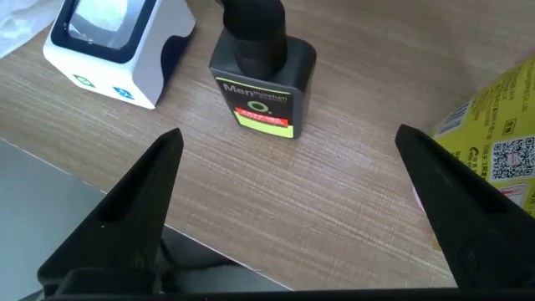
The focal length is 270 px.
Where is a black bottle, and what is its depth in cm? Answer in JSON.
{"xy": [262, 62], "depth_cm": 15.2}
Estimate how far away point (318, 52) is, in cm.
28.8
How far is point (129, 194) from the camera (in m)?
0.09
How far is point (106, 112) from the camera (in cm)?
28.4
